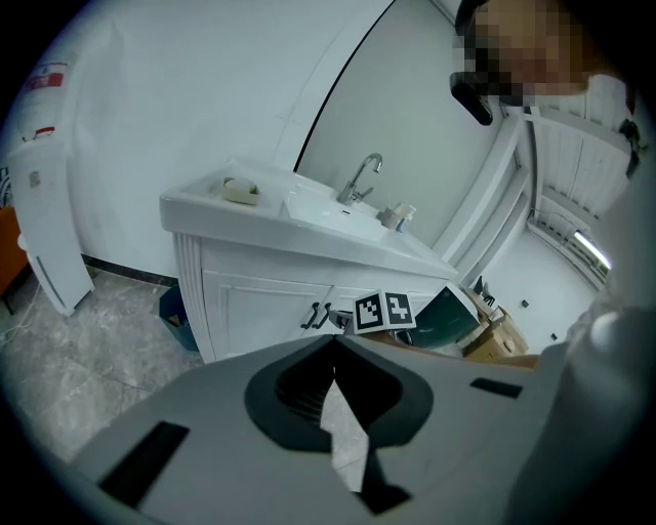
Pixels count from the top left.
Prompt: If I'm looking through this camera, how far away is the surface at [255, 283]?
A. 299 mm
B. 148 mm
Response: A

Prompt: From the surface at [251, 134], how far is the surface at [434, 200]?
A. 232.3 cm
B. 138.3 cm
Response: B

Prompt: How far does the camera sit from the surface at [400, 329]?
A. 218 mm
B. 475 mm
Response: A

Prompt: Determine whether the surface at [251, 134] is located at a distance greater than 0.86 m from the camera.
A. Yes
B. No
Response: B

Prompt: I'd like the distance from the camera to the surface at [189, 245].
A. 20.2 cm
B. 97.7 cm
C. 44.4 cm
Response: A

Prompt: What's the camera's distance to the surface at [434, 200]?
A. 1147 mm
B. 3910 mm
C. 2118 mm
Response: A

